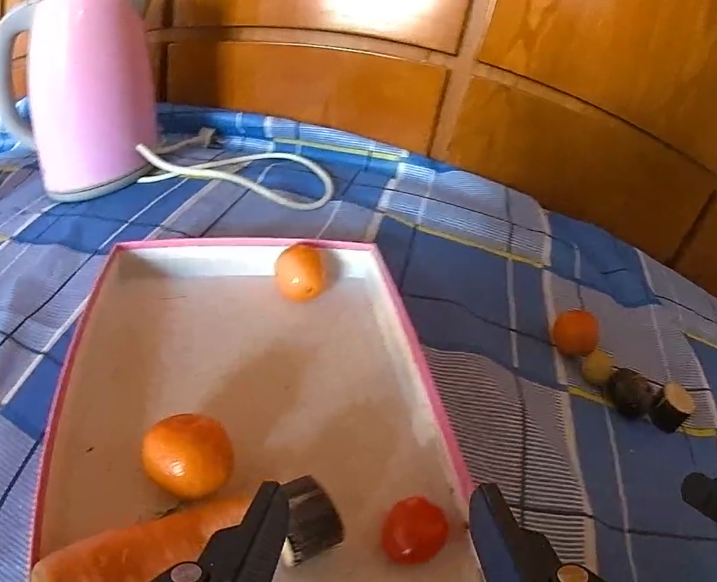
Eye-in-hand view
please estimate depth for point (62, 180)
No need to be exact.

Somewhere near 360 mm.

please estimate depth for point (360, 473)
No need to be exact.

Somewhere near 193 mm.

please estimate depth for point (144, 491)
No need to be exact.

Somewhere near 163 mm.

